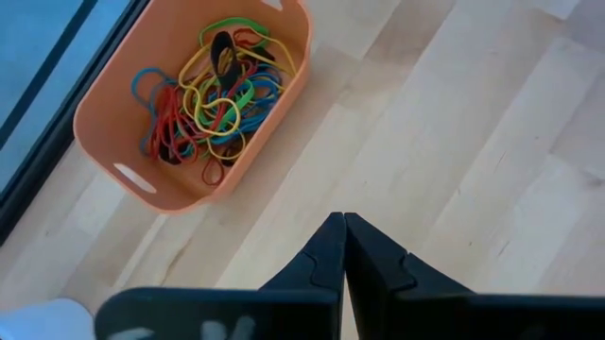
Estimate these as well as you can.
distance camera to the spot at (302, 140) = 0.307 m
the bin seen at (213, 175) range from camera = 0.311 m
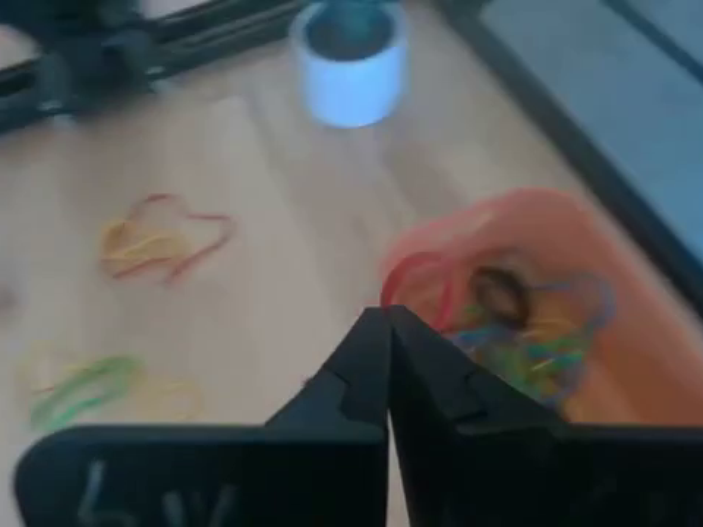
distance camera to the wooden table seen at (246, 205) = 0.419 m
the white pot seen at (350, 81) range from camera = 0.403 m
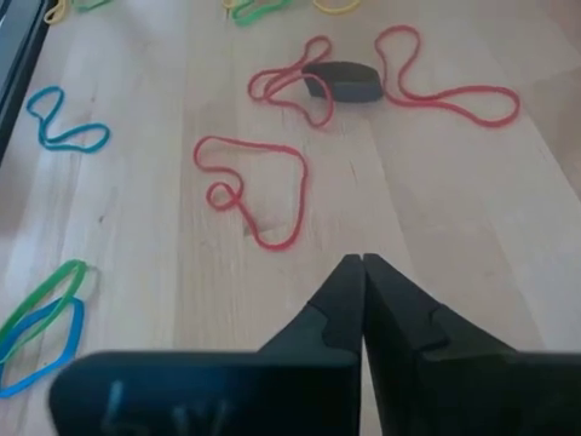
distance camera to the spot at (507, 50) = 0.256 m
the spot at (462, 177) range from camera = 0.220 m
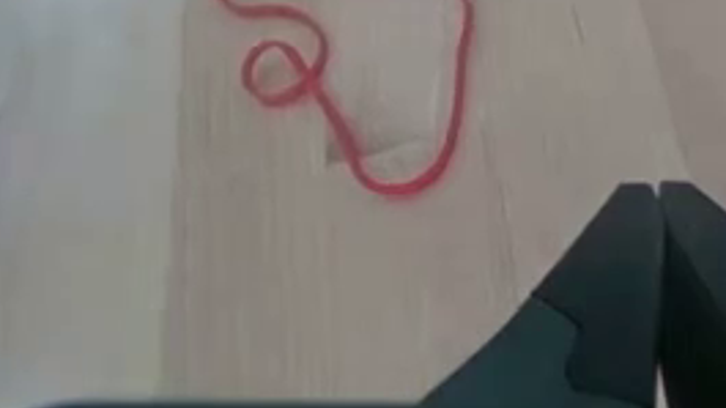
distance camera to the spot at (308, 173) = 0.253 m
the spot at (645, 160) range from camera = 0.215 m
